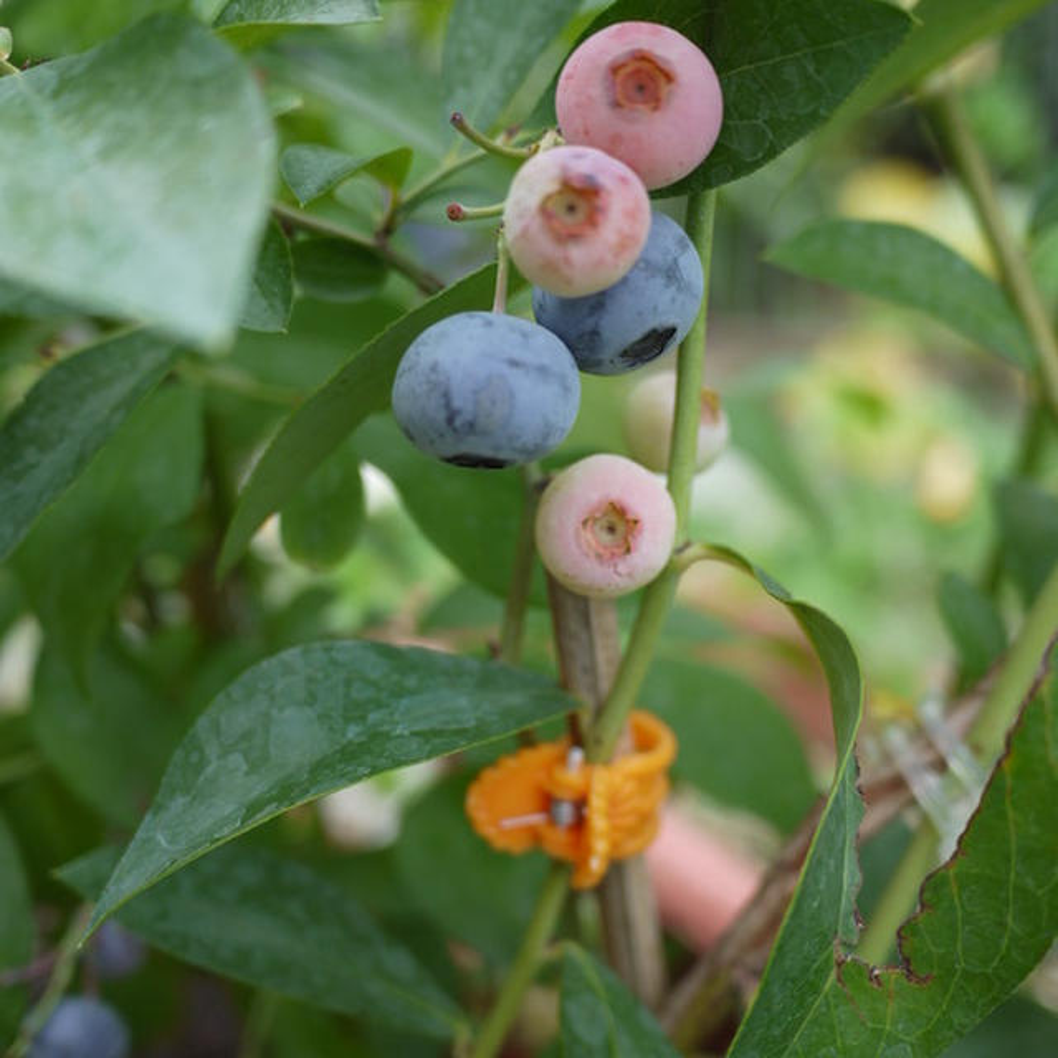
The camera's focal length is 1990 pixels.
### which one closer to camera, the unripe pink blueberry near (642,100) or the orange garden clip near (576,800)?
The unripe pink blueberry is closest.

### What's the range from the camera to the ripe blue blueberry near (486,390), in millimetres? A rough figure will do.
Approximately 154 mm.

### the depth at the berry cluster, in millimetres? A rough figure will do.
Depth: 162 mm.

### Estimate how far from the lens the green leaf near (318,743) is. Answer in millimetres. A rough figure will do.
175 mm.

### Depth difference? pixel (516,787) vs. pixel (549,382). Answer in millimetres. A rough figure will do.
It's 47 mm farther away.

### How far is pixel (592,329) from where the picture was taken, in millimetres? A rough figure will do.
Looks like 163 mm.

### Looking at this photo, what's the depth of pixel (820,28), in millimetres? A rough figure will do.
That's 158 mm.

